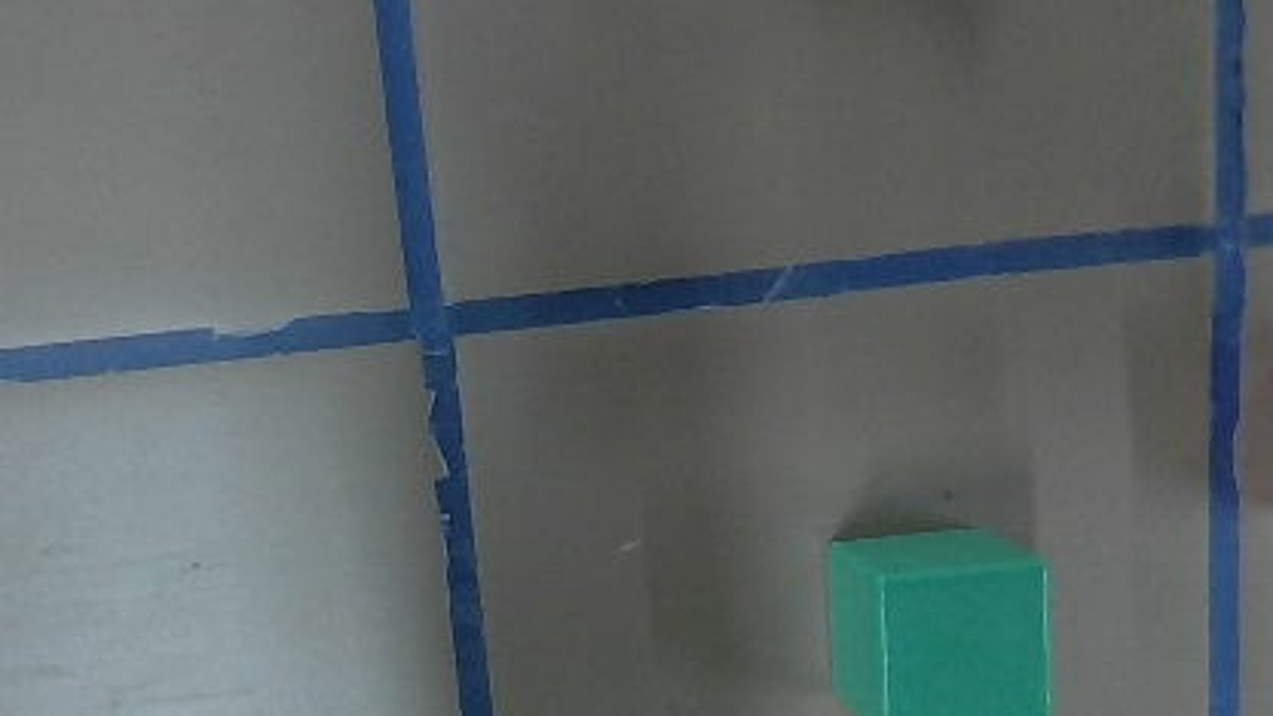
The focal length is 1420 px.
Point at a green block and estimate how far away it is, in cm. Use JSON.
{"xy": [940, 653], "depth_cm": 39.8}
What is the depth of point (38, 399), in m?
0.417
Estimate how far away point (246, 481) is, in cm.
42.6
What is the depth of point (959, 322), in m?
0.432
